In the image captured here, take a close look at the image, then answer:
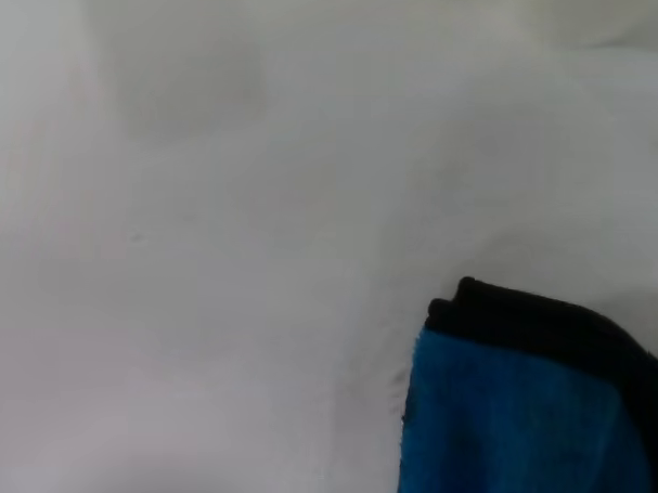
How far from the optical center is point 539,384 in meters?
0.192

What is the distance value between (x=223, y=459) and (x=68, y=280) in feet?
0.245

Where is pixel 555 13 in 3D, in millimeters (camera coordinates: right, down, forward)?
(76, -78, 219)

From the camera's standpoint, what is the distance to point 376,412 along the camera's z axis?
197mm

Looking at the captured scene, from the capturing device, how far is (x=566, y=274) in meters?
0.202

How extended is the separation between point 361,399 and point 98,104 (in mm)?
130

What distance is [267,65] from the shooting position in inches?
8.74

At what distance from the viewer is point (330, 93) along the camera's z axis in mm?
219

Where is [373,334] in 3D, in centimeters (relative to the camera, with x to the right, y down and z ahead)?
(1.4, 2.7, 20.2)

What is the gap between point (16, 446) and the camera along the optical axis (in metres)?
0.202

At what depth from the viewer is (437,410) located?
194 millimetres

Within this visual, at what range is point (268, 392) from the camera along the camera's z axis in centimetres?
20.0

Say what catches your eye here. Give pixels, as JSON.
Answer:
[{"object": "rag", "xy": [520, 425]}]

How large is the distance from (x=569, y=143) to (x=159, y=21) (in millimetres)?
143

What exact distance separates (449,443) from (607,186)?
0.094 meters
